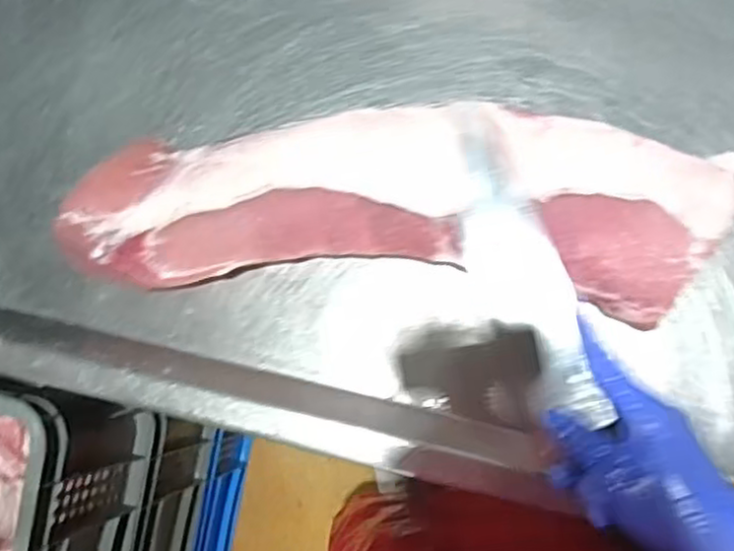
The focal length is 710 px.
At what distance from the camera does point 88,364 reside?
56.0 centimetres

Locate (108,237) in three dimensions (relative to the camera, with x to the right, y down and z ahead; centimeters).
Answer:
(-19.5, -2.9, 53.0)

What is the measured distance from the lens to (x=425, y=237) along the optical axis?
52.4 centimetres

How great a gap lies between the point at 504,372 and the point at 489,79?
0.24 m

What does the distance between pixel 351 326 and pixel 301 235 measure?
8.4cm

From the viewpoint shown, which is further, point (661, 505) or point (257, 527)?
point (257, 527)

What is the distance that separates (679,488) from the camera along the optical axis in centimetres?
40.4

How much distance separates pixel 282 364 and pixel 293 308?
46 millimetres

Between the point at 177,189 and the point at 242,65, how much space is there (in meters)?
0.14

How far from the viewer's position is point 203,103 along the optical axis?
23.62 inches

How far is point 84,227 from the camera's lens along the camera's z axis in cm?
53.1

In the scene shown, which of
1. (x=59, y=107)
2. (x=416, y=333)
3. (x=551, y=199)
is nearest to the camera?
(x=551, y=199)

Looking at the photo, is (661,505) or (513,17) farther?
(513,17)

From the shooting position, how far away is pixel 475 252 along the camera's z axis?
518 millimetres

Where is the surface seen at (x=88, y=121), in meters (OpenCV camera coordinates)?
(-0.243, -0.134, 0.613)

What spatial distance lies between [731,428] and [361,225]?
0.31 meters

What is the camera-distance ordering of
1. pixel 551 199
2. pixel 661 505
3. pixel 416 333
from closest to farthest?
pixel 661 505 → pixel 551 199 → pixel 416 333

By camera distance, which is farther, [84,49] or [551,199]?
[84,49]

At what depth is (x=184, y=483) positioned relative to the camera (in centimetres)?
110.1

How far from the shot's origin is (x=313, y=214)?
0.53 m

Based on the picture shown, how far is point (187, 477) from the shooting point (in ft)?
3.64

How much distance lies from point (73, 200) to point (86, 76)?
0.14 meters

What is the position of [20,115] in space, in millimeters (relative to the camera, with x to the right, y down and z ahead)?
(-305, -140, 616)
